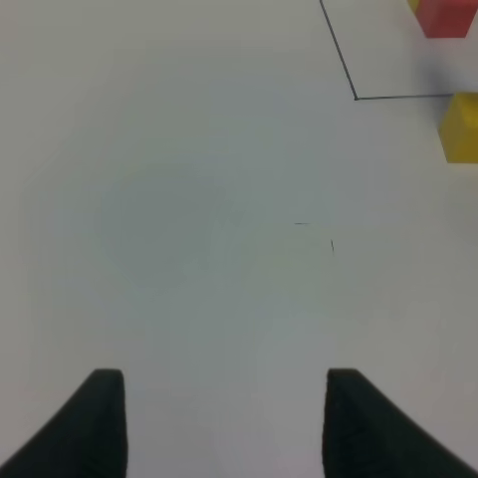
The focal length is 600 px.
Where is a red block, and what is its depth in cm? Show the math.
Position in the image: (444, 19)
Edges: (417, 18), (473, 18)
Size in pixels = 473 − 417 = 56 px
Physical size ≈ 4.5 cm
Depth = focal length × physical size ÷ size in pixels = 600 × 4.5 ÷ 56 = 48.2 cm
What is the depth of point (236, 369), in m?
0.302
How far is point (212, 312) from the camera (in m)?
0.324
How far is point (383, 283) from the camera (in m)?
0.339
